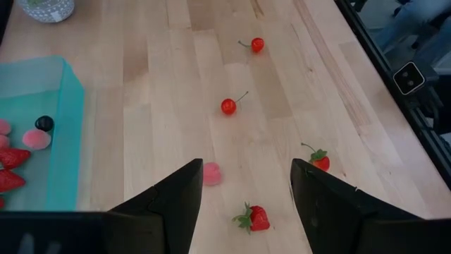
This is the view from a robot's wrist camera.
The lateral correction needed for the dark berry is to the left.
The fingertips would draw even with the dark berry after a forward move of 24.5 cm.
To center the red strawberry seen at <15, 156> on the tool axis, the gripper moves 32.4 cm left and 9.5 cm down.
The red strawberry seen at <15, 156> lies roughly 39.3 cm from the fingertips.
